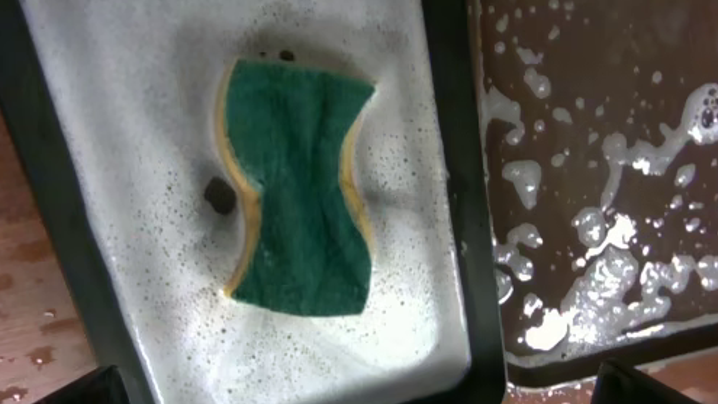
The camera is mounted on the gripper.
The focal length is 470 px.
### Distance from the surface at 428,244 to the surface at 167,381? I need it in centimeters.
15.9 cm.

### Which one is closer to the lens, the surface at 167,381 or the surface at 702,228, in this image?
The surface at 167,381.

### is the surface at 380,259 further away than 40 cm from cam
No.

